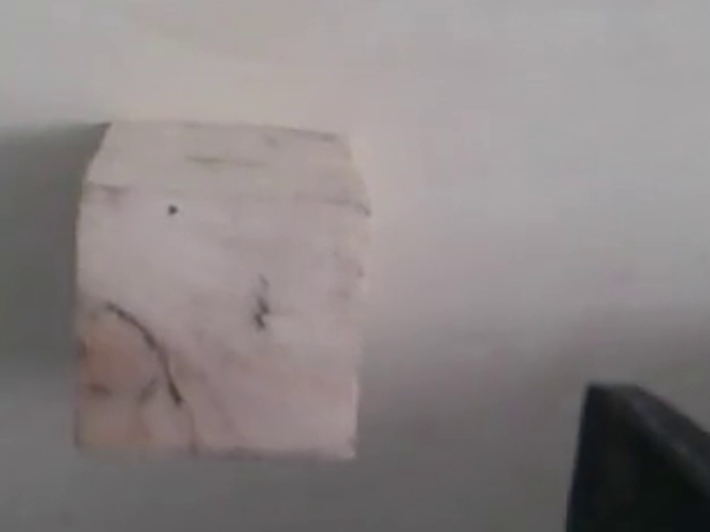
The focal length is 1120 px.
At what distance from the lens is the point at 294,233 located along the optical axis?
153mm

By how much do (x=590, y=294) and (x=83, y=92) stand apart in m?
0.093

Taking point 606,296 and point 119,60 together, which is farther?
point 606,296

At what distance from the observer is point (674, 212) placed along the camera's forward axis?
196 mm

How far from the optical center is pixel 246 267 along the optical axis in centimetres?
15.4

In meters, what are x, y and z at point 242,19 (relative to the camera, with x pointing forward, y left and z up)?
(0.179, 0.018, 0.040)

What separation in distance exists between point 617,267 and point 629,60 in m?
0.036

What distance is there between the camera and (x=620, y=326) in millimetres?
203

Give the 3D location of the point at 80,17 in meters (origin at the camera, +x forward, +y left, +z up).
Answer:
(0.177, 0.045, 0.041)

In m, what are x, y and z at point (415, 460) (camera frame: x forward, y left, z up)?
(0.209, -0.010, -0.035)

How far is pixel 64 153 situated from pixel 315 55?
4.5cm

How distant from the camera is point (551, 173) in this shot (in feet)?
0.631

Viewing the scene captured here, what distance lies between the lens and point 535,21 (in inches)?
7.21

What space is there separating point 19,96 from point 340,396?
7.3 cm

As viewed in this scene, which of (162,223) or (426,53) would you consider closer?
(162,223)

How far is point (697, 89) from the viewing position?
0.189 metres

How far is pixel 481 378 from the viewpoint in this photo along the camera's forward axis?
0.204m

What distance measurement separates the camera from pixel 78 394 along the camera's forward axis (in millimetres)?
158

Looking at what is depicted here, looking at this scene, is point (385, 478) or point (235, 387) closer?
point (235, 387)

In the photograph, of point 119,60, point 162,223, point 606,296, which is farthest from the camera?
point 606,296

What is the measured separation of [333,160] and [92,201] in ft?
0.138

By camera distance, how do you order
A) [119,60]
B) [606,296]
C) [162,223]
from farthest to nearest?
1. [606,296]
2. [119,60]
3. [162,223]

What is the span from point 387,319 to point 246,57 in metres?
0.052
